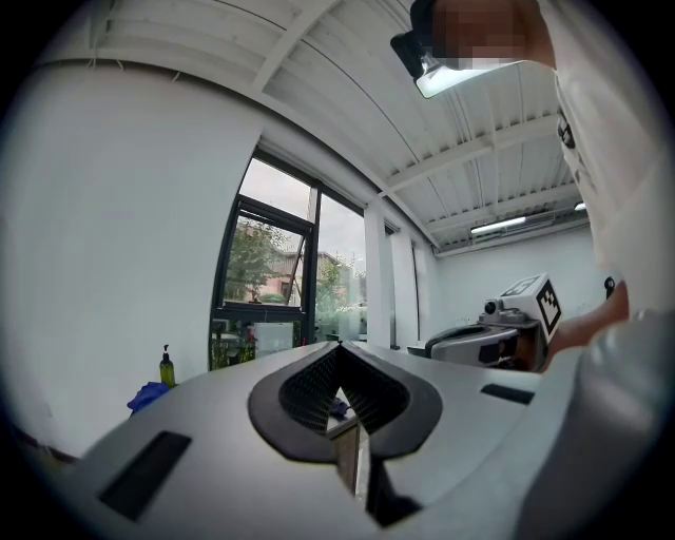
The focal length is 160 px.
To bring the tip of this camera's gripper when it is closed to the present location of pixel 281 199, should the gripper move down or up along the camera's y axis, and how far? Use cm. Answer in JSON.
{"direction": "up", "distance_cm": 73.4}

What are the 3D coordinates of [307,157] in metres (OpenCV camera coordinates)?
(-0.330, -1.132, 1.453)

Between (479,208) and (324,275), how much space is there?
3.537 m

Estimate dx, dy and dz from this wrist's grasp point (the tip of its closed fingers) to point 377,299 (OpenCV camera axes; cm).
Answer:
(43.7, 33.1, 171.4)

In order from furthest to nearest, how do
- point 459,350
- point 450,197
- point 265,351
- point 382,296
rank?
1. point 450,197
2. point 382,296
3. point 265,351
4. point 459,350

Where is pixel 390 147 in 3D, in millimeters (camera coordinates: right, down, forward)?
(623, -1447, 1616)

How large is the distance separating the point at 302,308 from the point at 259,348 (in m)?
0.482

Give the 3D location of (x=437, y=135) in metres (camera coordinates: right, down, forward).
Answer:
(1.117, -1.497, 1.338)

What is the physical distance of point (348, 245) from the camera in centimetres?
213.5

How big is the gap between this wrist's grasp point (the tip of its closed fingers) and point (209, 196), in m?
1.119

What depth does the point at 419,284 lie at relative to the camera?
3315 millimetres

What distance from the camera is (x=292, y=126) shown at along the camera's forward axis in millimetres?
1227

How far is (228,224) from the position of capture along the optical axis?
0.997 m

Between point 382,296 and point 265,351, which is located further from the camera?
point 382,296

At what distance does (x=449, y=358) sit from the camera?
0.131 m

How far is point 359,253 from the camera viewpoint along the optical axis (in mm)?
2279

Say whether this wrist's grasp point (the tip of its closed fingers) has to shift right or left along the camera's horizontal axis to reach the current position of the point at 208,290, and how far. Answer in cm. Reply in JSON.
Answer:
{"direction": "left", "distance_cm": 69.0}

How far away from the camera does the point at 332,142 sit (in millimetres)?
1386

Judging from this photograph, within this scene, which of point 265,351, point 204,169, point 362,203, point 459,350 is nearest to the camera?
point 459,350

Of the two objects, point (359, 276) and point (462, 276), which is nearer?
point (359, 276)

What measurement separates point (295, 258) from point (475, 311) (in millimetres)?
4461

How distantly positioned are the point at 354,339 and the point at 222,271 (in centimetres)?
169.7

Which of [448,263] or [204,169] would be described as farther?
[448,263]

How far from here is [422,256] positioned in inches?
134.34

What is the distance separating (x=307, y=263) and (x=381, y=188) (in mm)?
1515

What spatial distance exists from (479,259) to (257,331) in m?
5.029

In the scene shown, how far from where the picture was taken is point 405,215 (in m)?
2.947
